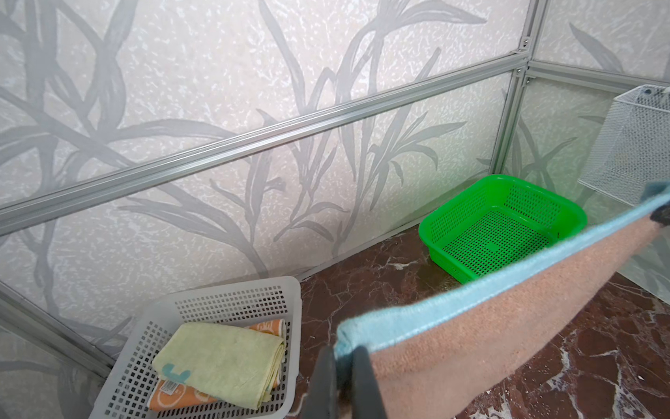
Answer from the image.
the depth at the surface at (648, 140)? Approximately 48.4cm.
How far from the surface at (273, 410) is the surface at (552, 208)? Somewhere around 80.4cm.
Give me the range from the camera to the surface at (295, 100). About 53.2cm.
